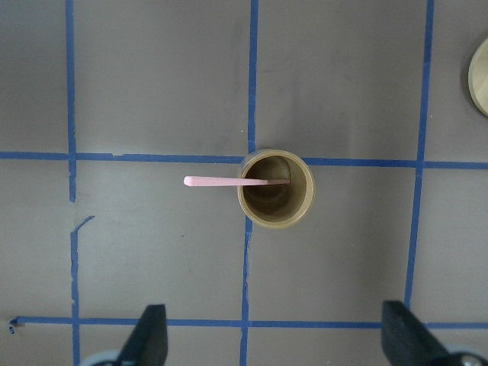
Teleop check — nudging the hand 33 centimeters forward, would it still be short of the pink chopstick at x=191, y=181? No.
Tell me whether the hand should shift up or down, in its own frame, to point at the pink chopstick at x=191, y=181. Up.
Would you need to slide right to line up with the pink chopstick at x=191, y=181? No.
